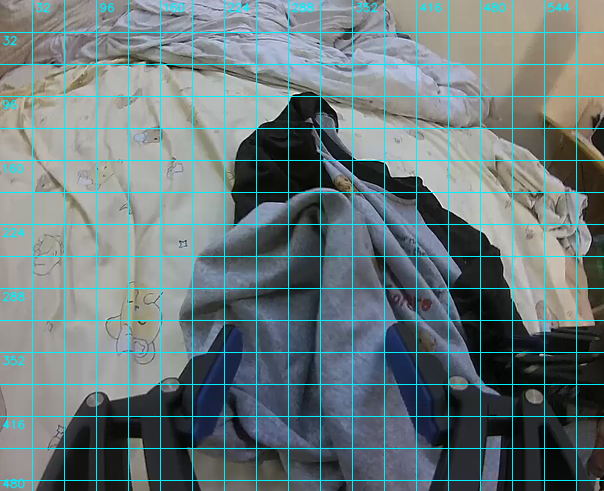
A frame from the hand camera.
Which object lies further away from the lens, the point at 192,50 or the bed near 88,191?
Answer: the point at 192,50
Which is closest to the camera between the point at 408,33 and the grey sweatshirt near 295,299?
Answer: the grey sweatshirt near 295,299
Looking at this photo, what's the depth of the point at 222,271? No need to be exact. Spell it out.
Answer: one hundred thirty-nine millimetres
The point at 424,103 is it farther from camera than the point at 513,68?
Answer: no
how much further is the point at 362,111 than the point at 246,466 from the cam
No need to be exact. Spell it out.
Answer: three hundred eighty-four millimetres
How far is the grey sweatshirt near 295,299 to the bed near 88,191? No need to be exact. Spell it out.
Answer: two hundred fifty-five millimetres
